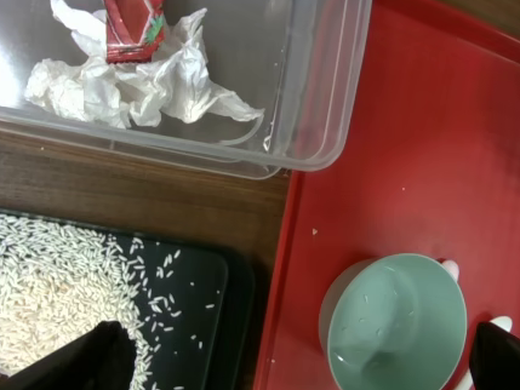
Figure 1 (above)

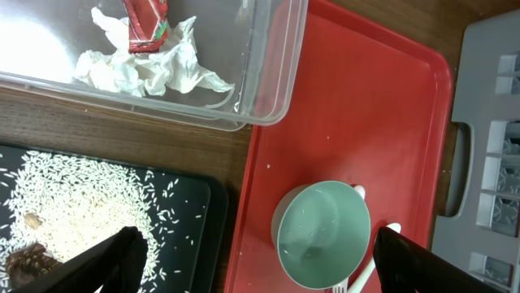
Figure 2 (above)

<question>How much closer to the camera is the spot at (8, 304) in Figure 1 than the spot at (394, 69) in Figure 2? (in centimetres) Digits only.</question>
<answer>11.8</answer>
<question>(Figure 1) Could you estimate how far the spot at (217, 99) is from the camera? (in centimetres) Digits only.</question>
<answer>24.5</answer>
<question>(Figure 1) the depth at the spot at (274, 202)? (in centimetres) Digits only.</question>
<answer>29.9</answer>
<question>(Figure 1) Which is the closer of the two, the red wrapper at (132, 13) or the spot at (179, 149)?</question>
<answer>red wrapper at (132, 13)</answer>
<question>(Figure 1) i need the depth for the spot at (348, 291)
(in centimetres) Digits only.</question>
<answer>30.8</answer>
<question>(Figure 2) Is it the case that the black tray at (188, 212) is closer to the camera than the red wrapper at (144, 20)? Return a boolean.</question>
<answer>false</answer>
